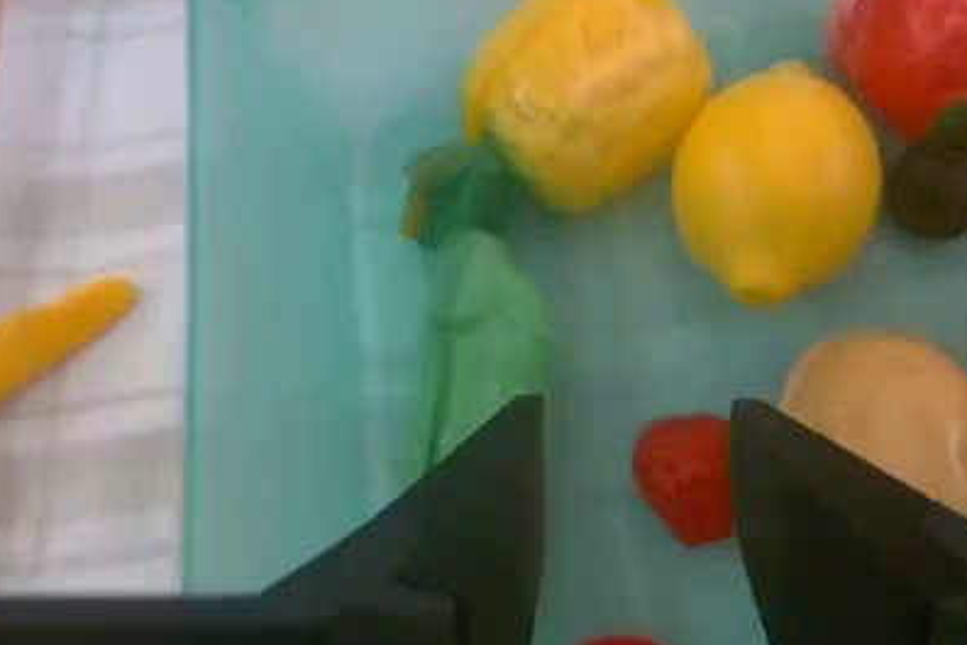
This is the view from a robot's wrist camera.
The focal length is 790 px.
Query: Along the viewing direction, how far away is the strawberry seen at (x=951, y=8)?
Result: ~15.1 cm
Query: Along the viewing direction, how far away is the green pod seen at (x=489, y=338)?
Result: ~16.1 cm
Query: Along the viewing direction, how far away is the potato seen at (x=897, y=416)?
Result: ~14.1 cm
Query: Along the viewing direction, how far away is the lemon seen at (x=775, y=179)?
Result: ~15.8 cm
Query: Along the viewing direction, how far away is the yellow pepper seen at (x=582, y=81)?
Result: ~16.6 cm
